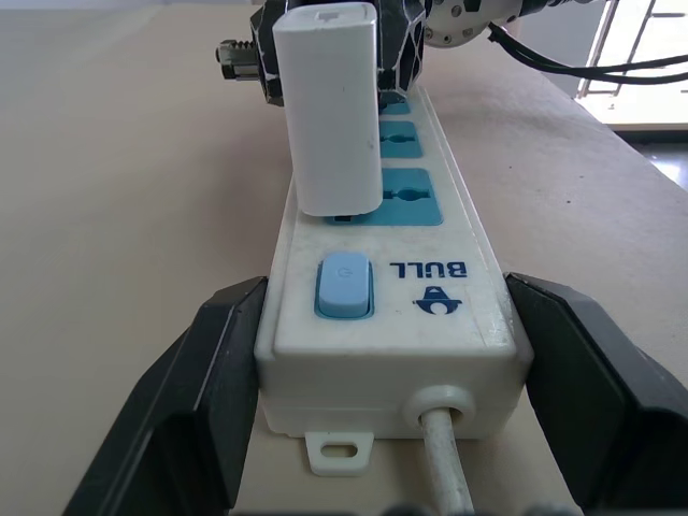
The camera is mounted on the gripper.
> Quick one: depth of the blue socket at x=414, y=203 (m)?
0.124 meters
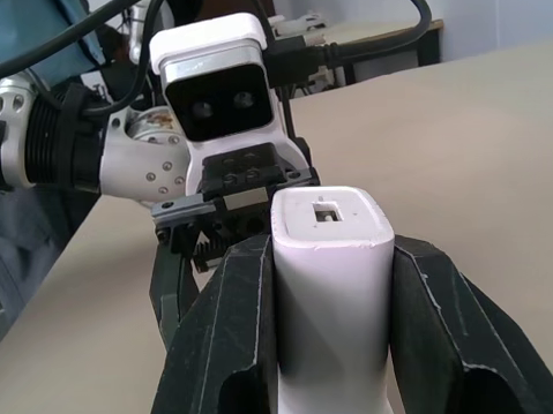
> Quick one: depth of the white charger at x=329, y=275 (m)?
0.079 meters
